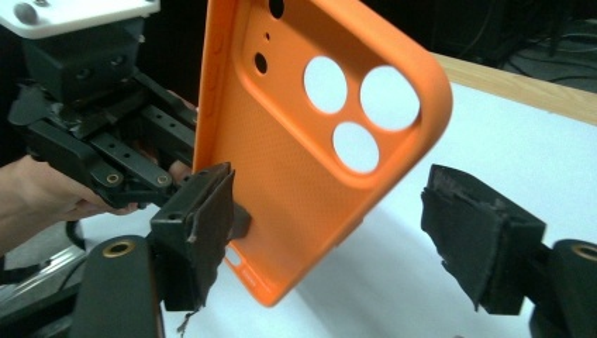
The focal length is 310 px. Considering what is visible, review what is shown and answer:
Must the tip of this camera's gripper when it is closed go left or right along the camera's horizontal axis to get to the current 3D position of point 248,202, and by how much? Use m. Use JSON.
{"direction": "left", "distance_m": 0.033}

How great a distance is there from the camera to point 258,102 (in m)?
0.12

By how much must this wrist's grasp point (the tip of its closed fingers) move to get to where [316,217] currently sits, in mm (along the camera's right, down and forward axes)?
(-2, 12, 5)

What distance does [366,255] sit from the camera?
0.881 feet

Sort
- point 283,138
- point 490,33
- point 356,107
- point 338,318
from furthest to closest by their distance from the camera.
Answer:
1. point 490,33
2. point 338,318
3. point 283,138
4. point 356,107

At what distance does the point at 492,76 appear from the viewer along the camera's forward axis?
45.7cm

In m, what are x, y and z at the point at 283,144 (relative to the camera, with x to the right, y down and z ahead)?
(-0.005, -0.009, 0.114)

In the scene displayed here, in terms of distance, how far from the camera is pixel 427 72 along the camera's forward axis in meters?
0.06

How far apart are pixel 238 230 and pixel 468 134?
0.31 meters

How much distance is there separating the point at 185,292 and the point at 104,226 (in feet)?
1.18

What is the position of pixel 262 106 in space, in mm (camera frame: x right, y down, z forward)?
(-13, -23, 115)

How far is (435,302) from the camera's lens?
230 millimetres

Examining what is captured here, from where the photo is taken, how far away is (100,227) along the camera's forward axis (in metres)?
0.36

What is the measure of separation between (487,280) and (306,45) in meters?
0.08

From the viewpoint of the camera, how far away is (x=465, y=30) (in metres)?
1.41

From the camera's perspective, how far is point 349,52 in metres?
0.09

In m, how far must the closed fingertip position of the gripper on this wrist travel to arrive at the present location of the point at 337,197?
0.01

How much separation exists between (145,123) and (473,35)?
1647 mm

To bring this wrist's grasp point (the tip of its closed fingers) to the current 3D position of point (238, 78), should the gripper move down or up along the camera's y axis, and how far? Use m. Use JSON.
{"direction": "up", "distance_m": 0.042}

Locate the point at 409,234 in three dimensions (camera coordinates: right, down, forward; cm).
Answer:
(10.0, 6.0, 27.5)

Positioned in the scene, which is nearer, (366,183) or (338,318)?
(366,183)

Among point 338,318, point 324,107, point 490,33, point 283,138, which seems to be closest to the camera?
point 283,138

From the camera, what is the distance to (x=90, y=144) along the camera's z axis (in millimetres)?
157

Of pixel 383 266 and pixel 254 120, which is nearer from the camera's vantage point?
pixel 254 120

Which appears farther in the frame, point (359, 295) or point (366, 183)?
point (359, 295)

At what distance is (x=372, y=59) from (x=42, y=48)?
14.6 cm

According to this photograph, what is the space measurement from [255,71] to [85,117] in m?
0.10
